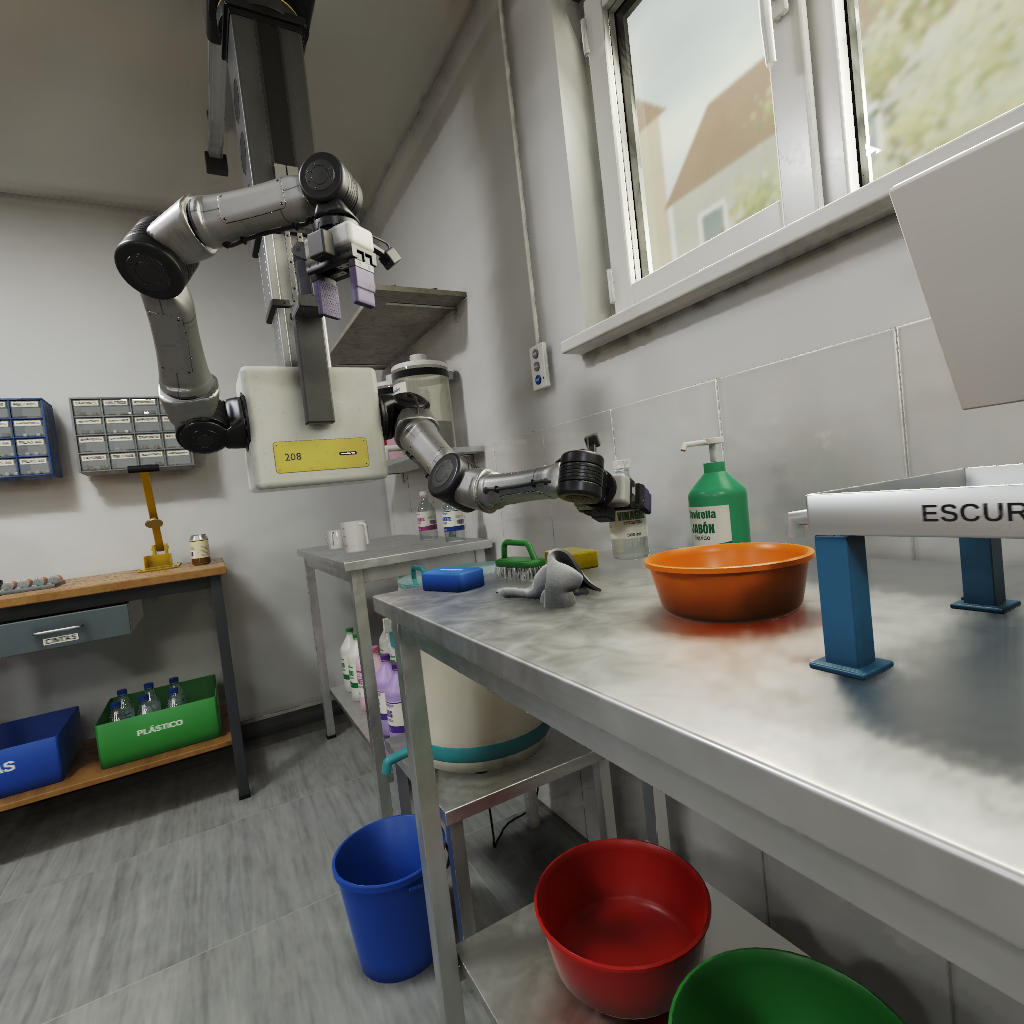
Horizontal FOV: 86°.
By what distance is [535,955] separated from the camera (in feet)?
3.16

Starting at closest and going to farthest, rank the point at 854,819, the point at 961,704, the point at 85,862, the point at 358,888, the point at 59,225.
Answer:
the point at 854,819
the point at 961,704
the point at 358,888
the point at 85,862
the point at 59,225

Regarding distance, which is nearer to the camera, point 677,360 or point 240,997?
point 677,360

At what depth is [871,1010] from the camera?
711 mm

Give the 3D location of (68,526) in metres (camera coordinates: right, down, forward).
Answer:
(-1.850, 0.060, 2.281)

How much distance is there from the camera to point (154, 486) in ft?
7.97

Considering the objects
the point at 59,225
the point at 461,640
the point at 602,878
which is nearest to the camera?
the point at 461,640

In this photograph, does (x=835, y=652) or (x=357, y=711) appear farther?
(x=357, y=711)

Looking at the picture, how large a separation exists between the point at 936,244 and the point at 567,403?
1019 mm

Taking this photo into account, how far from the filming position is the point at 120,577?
2.03 metres

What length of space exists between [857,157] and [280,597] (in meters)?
2.65

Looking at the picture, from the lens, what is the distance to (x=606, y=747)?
454 millimetres

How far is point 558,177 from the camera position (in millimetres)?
1347

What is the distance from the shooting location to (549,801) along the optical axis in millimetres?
1764

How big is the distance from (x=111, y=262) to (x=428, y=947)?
281.8cm

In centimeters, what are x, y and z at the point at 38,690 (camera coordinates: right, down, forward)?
(-192.5, 72.6, 222.3)

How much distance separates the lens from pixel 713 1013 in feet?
2.54

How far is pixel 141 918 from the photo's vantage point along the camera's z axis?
147.9 centimetres

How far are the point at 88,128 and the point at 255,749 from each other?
8.218 ft

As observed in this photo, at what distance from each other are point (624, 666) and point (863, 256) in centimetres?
70.9

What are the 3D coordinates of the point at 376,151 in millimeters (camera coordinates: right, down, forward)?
(-548, -1459, 2213)

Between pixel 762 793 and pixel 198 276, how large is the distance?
300.9 cm

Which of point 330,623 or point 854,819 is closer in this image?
point 854,819
